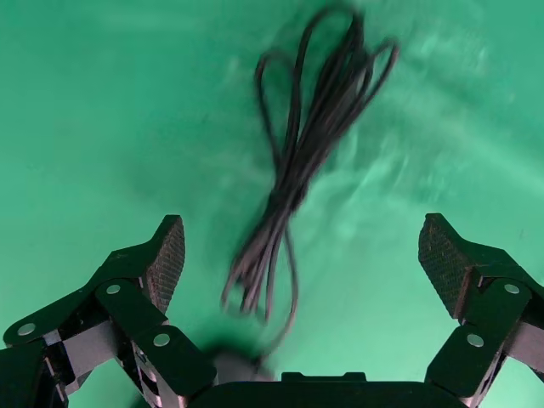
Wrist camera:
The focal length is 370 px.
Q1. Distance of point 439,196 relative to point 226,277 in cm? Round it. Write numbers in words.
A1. twelve centimetres

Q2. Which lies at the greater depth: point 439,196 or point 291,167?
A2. point 439,196

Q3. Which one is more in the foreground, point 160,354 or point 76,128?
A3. point 160,354

